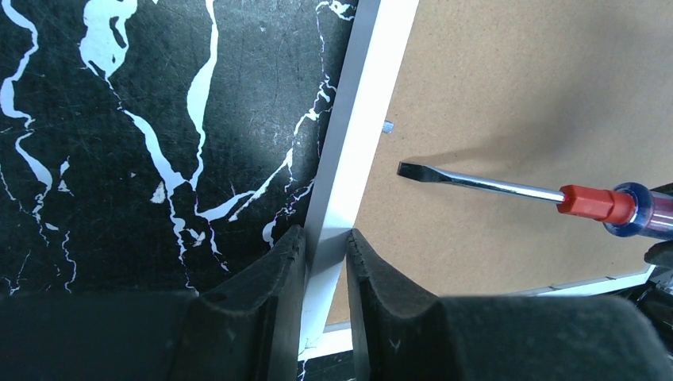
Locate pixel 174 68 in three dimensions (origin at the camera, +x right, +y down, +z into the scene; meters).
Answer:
(-0.048, -0.038, 0.105)

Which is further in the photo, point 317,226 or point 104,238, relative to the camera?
point 317,226

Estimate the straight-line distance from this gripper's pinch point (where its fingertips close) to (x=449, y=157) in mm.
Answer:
70

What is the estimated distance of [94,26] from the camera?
0.092 meters

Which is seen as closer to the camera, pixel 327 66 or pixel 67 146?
pixel 67 146

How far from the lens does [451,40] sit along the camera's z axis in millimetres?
137

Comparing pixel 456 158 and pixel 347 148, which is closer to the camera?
pixel 347 148

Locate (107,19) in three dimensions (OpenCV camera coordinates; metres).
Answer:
(-0.061, -0.048, 0.093)

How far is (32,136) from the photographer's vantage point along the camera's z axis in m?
0.095

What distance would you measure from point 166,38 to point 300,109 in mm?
49

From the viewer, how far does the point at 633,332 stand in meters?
0.033

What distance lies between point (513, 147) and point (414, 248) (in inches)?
2.94

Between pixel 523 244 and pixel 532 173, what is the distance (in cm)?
5.3

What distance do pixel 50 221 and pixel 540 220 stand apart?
250 mm

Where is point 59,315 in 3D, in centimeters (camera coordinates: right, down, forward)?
(-2.6, 1.2, 3.3)

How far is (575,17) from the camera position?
164mm

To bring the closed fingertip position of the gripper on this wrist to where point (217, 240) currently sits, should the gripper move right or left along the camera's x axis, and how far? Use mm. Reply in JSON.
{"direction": "left", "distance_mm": 42}

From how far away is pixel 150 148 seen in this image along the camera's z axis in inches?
4.34

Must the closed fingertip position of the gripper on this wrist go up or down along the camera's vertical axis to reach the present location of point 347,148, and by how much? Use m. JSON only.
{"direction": "up", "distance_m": 0.035}

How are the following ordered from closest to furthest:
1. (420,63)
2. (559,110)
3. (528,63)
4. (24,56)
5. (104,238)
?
(24,56) < (104,238) < (420,63) < (528,63) < (559,110)

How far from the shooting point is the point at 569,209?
0.145 meters

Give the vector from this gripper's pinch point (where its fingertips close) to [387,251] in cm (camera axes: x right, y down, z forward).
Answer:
(3.1, 1.1, 2.0)

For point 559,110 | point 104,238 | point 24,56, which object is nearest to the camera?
point 24,56

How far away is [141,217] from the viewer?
11.7 centimetres

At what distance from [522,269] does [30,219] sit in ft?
0.868

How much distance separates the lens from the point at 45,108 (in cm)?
9.4

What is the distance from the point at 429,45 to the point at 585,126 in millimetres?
134
